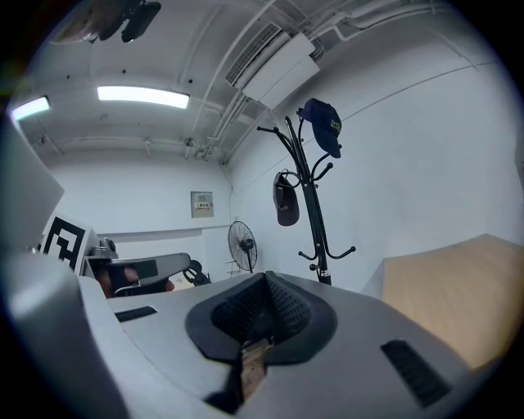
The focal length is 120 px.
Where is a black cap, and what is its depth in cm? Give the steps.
Location: (286, 198)
Edge pixels: (280, 172), (290, 225)
Apparent size = √((290 − 280)² + (225 − 172)²) = 54 px
Physical size ≈ 30.2 cm
Depth = focal length × physical size ÷ apparent size = 120 × 30.2 ÷ 54 = 67.1 cm
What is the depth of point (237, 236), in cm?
198.6
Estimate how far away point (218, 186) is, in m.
2.715
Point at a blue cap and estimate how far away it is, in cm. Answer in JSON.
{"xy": [325, 125], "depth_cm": 36.3}
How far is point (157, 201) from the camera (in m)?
1.893
